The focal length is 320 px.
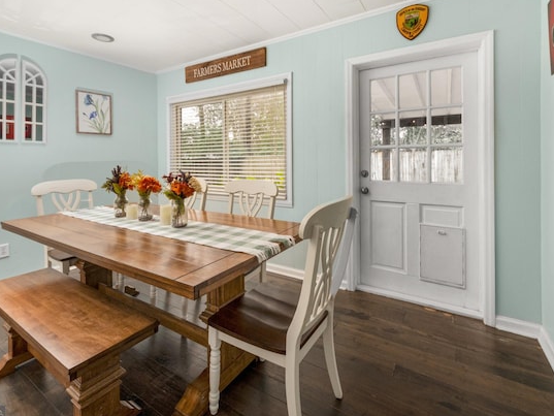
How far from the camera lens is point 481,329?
2.20 metres

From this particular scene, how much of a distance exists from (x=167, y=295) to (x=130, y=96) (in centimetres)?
250

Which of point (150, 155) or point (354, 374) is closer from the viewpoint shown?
point (354, 374)

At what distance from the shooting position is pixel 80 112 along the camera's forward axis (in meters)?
3.31

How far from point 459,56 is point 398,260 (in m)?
1.61

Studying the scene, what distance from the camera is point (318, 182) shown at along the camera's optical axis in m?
2.93

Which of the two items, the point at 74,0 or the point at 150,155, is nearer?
the point at 74,0

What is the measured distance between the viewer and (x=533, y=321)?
2119mm

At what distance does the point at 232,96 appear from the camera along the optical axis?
3.47 metres

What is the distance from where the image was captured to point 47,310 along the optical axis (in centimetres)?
143

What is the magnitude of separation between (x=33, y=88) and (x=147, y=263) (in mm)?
2816

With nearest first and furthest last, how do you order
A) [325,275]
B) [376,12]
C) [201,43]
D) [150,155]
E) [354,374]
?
[325,275], [354,374], [376,12], [201,43], [150,155]

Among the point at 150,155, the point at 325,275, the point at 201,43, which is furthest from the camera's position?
the point at 150,155

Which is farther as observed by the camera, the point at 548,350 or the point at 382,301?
the point at 382,301

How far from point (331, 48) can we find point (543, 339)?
2.59 meters

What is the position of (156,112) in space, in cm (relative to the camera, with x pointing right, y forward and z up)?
(-158, 412, 125)

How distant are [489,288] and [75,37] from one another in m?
4.01

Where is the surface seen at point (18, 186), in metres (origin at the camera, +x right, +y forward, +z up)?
(-2.39, 2.89, 0.20)

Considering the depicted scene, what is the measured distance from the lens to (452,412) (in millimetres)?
1469

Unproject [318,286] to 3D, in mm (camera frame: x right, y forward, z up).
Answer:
(162, 1269, -311)

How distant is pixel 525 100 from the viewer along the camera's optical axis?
205 cm

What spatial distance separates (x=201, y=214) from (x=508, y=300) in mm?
2208

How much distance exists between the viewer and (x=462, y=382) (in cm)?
167
